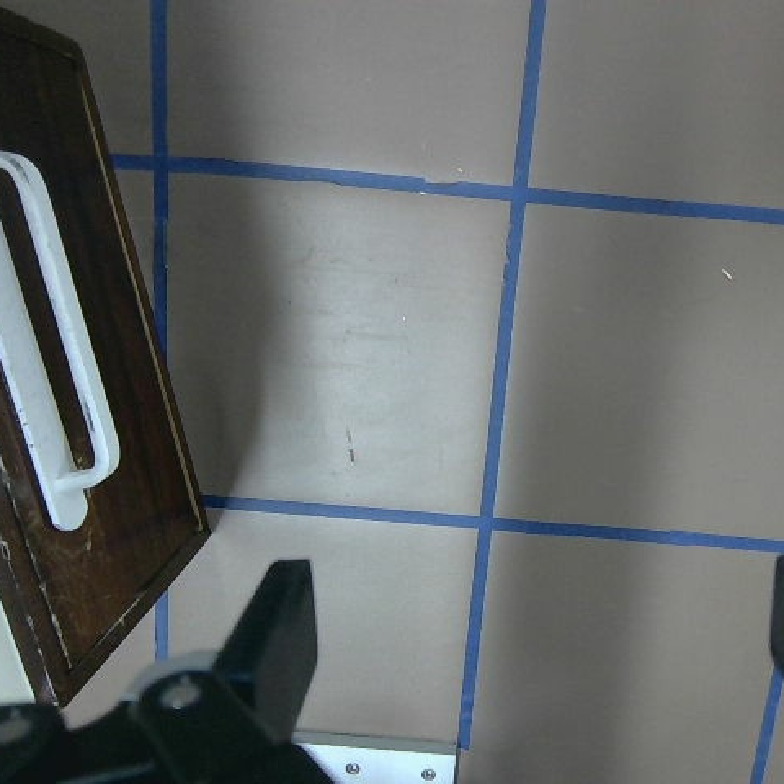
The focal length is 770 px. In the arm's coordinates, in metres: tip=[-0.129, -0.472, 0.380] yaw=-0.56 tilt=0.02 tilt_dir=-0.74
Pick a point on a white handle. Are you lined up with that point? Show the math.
White handle: pixel (61, 482)
Going straight down, the gripper lands at: (503, 331)
Error right in the picture ≈ -0.223 m
Error up in the picture ≈ -0.048 m
Picture right, in the arm's axes = (cos(yaw), sin(yaw)) = (cos(-0.56), sin(-0.56)) = (0.847, -0.531)
Picture up, in the arm's axes = (-sin(yaw), cos(yaw)) = (0.531, 0.847)
Move = error right × picture right + error up × picture up = -0.223 × (0.847, -0.531) + (-0.048) × (0.531, 0.847) = (-0.214, 0.078) m
Goal = tip + move = (-0.129, -0.472) + (-0.214, 0.078) = (-0.343, -0.394) m
Length of the move = √((-0.214)² + 0.078²) = 0.228 m
Lined up (within 0.02 m)? 0.228 ≥ 0.02, so no
